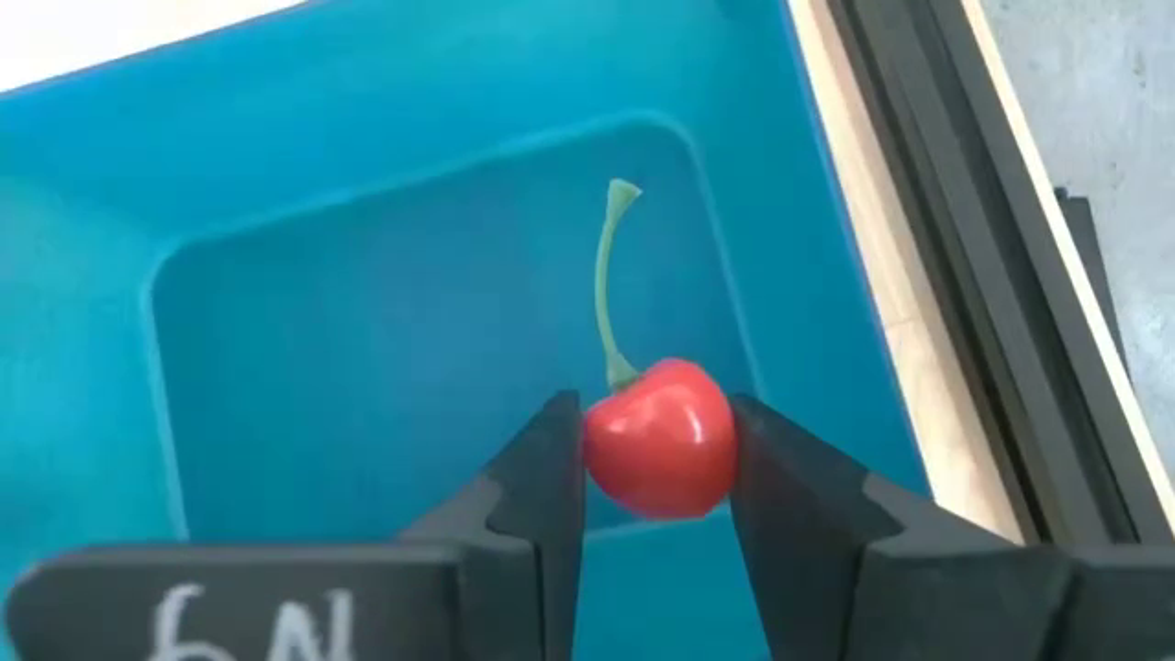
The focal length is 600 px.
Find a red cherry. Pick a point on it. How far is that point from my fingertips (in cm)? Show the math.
Where the fingertips would meet: pixel (645, 430), depth ≈ 10.9 cm
Red cherry: pixel (658, 430), depth ≈ 9.2 cm
Ahead = object depth - fingertip depth = 9.2 - 10.9 = -1.7 cm
Right of the fingertips ≈ 0.0 cm
Down from the fingertips ≈ -0.3 cm
Distance = √(ahead² + right² + down²) = √((-1.7)² + 0.0² + (-0.3)²) = 1.7 cm
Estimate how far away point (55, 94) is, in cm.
11.2
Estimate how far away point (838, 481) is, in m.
0.07
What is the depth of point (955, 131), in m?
0.14
